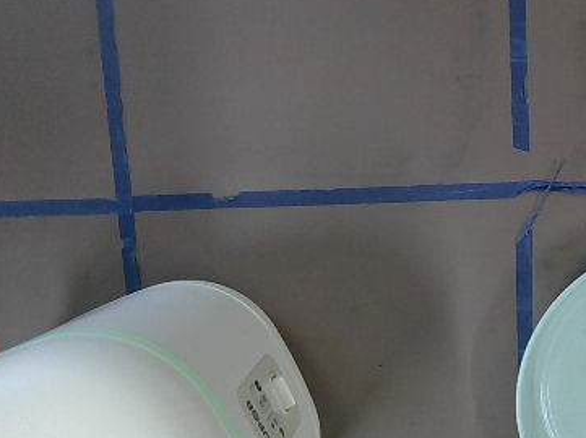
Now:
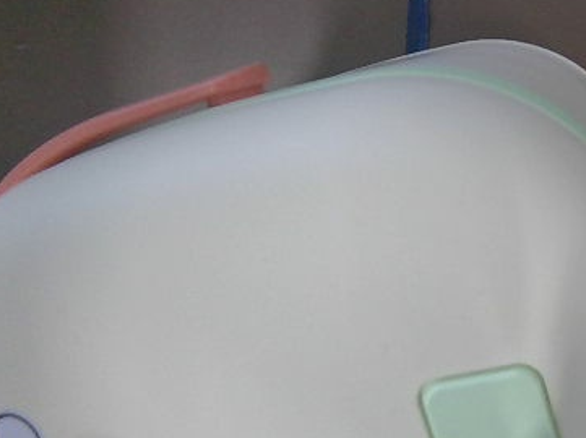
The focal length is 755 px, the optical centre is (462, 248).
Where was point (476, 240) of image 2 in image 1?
[89, 414]
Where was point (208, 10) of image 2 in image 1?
out of view
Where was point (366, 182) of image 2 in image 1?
[31, 396]
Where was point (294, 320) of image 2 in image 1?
out of view
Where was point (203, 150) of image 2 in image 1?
out of view
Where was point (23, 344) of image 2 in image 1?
out of view
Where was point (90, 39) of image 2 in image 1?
out of view
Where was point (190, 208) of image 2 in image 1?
out of view
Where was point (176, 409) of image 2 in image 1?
out of view
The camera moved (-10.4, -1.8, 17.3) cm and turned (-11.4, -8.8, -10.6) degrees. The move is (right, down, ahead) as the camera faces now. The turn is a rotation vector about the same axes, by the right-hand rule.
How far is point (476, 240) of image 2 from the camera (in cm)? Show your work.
In image 1: (89, 414)
Lens distortion: small
Corrected for the turn = (89, 414) rotated by (11.4, 8.8, 10.6) degrees = (219, 201)
Shift in x = 219 - 476 = -257 px
Pixels from centre = 219 - 462 = -243 px
Depth = (focal length * move right - pixels from centre * move ahead) / shift = (755 * (-10.4) - (-243) * 17.3) / (-257) = (-7852 - (-4203.9)) / (-257) = -3648.1 / (-257) = 14.2 cm
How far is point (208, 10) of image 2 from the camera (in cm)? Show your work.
In image 1: out of view, so can't triangulate
Estimated depth: about 32.8 cm
